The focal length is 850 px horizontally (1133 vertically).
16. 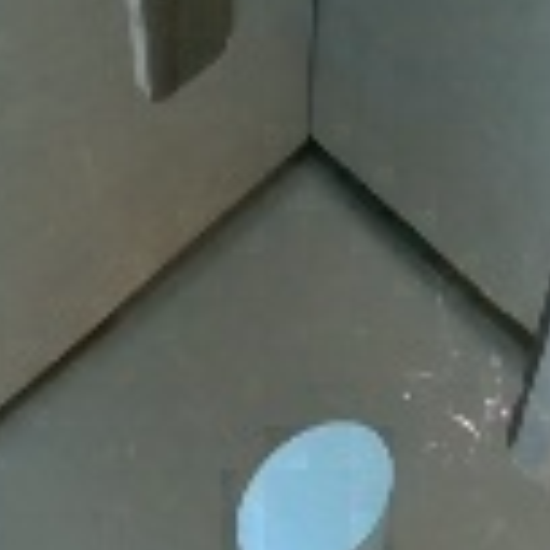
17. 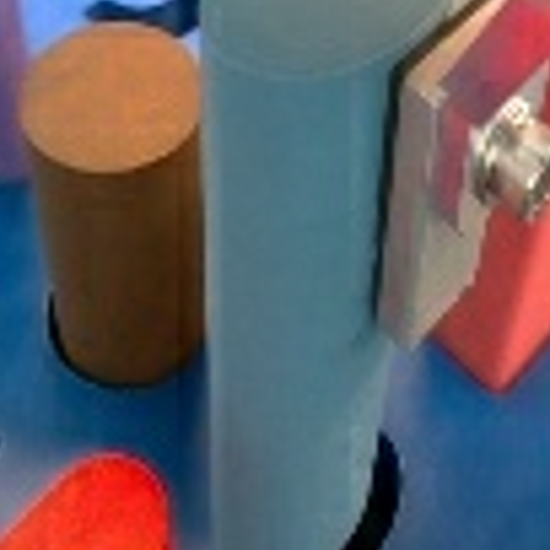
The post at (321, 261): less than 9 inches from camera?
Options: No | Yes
Yes
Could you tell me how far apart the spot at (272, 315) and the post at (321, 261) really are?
0.5 inches.
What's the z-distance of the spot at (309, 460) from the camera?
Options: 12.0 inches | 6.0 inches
6.0 inches
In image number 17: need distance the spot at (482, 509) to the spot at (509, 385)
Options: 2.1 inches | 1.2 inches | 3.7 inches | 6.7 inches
1.2 inches
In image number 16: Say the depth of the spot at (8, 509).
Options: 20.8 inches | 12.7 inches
12.7 inches
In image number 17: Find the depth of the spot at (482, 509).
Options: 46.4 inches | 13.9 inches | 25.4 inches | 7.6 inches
7.6 inches
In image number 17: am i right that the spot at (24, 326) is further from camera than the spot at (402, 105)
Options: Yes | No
Yes
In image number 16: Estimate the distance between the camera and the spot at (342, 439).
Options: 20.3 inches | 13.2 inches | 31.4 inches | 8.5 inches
8.5 inches
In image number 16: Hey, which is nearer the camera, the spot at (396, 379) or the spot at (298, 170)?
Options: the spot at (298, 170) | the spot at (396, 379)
the spot at (396, 379)
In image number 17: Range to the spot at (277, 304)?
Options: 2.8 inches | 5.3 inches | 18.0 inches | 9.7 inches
5.3 inches
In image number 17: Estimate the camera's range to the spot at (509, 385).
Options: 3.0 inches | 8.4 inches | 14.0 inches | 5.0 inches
8.4 inches
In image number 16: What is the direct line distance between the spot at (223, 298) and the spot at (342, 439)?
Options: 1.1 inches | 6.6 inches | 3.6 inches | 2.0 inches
6.6 inches
